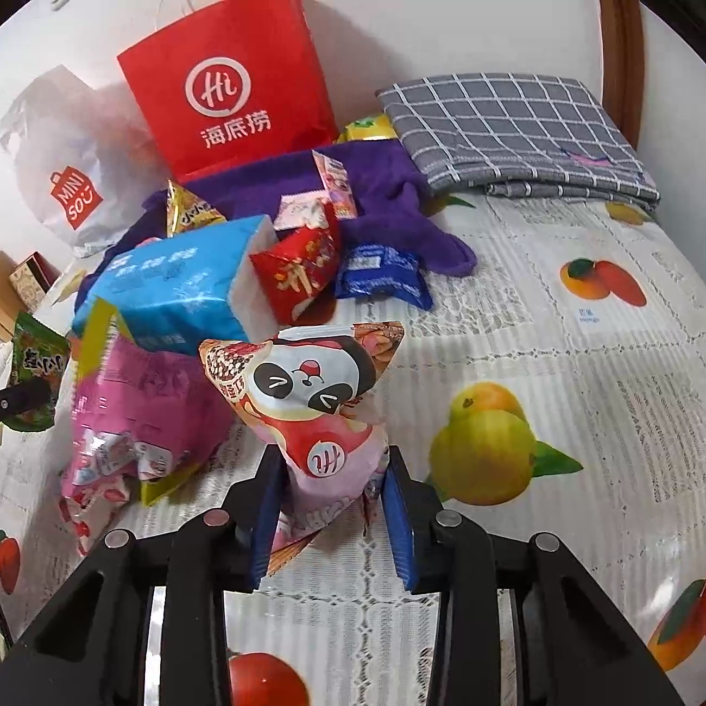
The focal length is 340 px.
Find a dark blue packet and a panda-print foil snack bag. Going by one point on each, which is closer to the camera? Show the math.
Dark blue packet: pixel (369, 270), depth ≈ 20.4 cm
Panda-print foil snack bag: pixel (297, 385), depth ≈ 10.3 cm
Compare the depths: 10.3 < 20.4
Answer: panda-print foil snack bag
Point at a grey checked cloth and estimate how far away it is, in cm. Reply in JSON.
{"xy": [520, 136], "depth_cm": 27.5}
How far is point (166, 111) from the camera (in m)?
0.288
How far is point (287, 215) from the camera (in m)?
0.267
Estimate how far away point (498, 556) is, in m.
0.066
